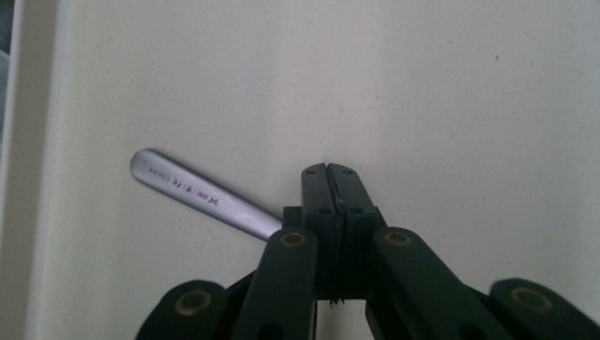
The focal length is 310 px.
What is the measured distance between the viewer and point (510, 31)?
0.11 m

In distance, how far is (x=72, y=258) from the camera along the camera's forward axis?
0.402 feet

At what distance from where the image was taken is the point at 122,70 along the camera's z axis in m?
0.12

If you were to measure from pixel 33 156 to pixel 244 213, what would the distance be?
0.284ft

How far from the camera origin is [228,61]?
0.12m

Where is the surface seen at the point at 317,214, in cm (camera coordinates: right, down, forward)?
(0.4, 1.1, 7.4)

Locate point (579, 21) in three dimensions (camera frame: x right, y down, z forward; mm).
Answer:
(97, -51, 106)

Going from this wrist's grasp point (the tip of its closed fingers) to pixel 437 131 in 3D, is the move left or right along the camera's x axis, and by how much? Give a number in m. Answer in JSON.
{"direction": "right", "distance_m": 0.041}

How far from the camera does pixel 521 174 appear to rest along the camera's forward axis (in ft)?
0.35

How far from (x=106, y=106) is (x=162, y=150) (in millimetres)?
29

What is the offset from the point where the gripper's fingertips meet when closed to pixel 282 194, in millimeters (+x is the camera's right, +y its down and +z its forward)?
(-15, 3, 3)

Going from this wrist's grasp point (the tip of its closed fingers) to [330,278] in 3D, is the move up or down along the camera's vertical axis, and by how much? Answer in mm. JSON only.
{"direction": "down", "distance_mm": 20}

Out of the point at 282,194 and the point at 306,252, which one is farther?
the point at 282,194

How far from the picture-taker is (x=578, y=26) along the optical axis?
0.349ft

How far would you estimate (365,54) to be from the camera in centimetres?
11.3

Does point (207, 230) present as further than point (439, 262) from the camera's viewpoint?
Yes

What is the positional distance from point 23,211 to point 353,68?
138 millimetres

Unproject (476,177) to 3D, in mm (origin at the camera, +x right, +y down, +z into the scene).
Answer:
(63, 3, 109)

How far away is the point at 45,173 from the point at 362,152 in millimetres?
126

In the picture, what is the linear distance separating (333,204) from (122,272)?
3.73 inches

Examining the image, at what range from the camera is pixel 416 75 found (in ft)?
0.36

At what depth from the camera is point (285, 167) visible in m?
0.12

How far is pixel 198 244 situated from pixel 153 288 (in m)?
0.03

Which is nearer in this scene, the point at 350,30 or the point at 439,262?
the point at 439,262

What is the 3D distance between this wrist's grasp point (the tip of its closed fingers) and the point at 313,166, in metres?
0.009
